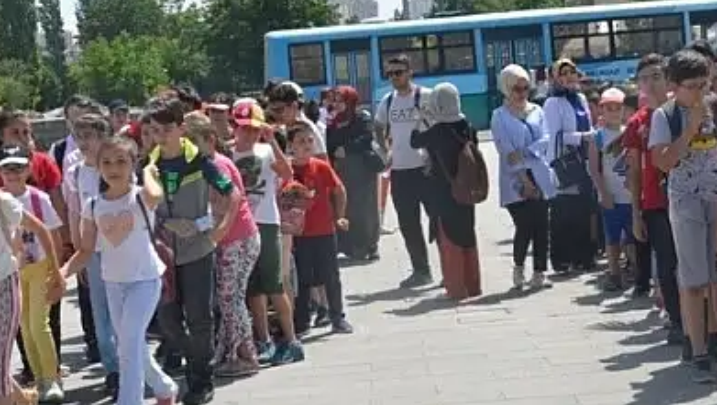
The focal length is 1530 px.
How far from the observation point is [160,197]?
26.4 feet

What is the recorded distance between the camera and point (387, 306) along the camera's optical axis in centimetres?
1209

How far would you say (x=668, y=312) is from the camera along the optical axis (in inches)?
365

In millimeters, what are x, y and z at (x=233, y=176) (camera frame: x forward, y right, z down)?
(8813, -718, -148)

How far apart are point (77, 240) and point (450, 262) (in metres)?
3.92

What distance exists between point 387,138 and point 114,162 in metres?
6.07

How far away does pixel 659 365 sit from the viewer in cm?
881

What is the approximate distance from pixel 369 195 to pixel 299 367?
5.08 m

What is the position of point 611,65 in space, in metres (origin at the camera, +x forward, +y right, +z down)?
(35.82, 5.91, -3.21)

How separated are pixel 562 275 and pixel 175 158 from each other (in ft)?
17.4

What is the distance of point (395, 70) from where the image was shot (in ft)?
42.1

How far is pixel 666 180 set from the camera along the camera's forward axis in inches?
334

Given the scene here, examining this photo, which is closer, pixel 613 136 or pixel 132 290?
pixel 132 290

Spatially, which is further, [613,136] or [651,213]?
[613,136]

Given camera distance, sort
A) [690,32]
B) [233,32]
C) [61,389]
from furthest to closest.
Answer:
1. [233,32]
2. [690,32]
3. [61,389]

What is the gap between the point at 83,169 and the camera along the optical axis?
9.44 meters

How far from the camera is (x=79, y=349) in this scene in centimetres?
1127

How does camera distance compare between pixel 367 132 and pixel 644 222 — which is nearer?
pixel 644 222

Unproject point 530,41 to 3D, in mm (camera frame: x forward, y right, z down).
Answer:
(36235, 4073, -3814)

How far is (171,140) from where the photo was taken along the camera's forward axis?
859 cm

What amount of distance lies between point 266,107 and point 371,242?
3.64 m

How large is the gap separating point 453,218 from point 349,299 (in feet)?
4.32

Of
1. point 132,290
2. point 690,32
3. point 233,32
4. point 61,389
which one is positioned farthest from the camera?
point 233,32
